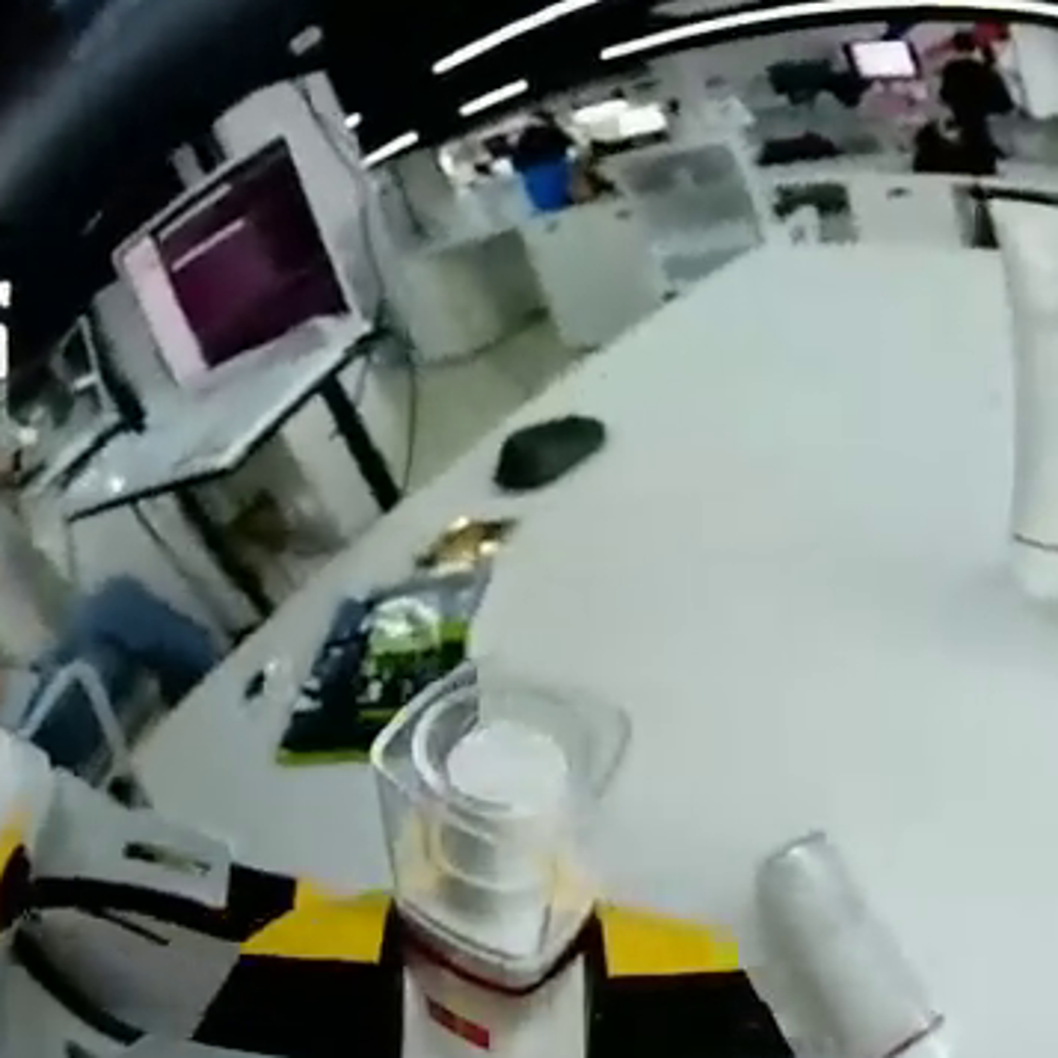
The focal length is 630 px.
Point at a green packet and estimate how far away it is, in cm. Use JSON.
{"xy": [383, 662], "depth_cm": 38.1}
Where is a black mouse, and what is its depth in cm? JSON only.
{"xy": [549, 448], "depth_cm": 48.5}
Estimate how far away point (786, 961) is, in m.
0.176
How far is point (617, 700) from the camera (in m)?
0.296
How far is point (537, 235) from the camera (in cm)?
243.0
